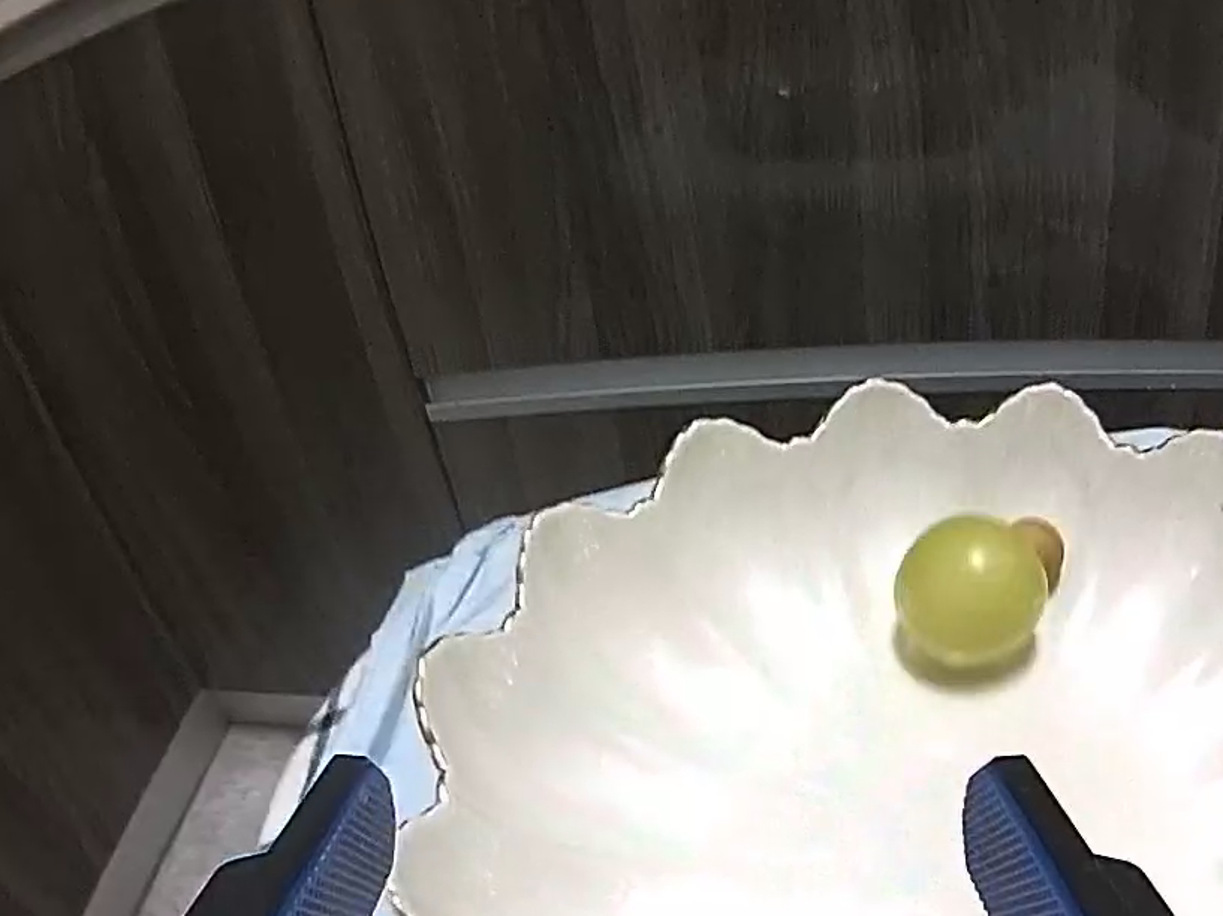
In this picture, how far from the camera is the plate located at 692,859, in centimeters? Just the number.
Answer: 25.0
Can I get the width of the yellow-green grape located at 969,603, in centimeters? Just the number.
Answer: 4.7
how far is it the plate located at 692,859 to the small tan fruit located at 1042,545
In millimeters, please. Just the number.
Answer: 147
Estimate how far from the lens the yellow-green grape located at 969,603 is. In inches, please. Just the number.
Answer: 10.4
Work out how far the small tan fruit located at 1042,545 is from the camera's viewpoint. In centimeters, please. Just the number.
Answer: 28.1
